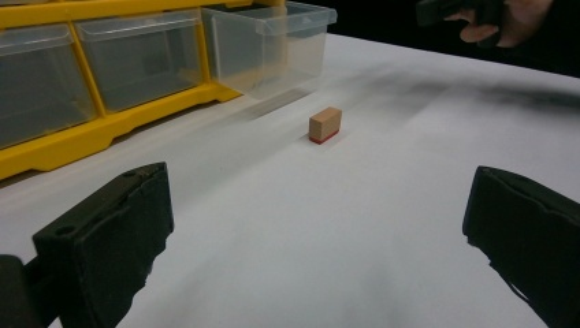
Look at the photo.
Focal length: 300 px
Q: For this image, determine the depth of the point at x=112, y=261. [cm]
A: Somewhere near 6.5 cm.
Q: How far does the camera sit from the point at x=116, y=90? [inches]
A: Around 11.0 in.
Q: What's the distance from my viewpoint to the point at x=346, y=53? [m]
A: The camera is 0.564 m from the point at x=346, y=53.
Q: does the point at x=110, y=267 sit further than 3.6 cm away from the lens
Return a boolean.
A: true
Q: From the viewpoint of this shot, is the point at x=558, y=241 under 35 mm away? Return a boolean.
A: false
